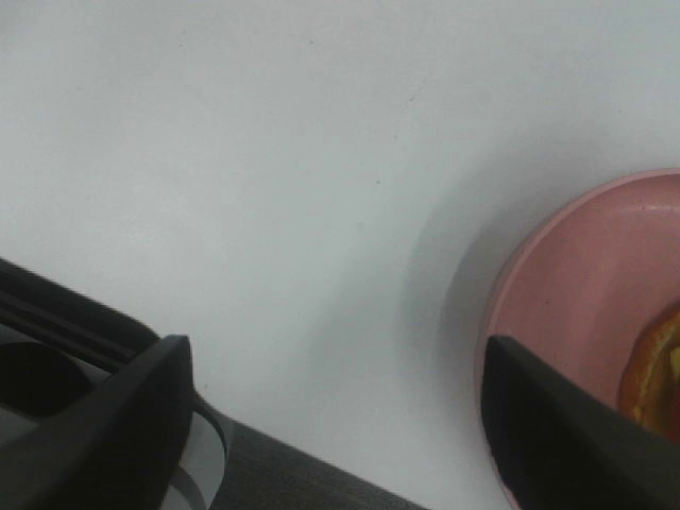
> How far does the hand need to go straight ahead to be even with the burger @ 661,371 (centimeters)?
10.6 cm.
> Tell the distance of the fingers tips to the round pink plate @ 580,286. In centimeters, please.
19.8 cm.
> Does aligning the hand with the burger @ 661,371 involve moving right?
Yes.
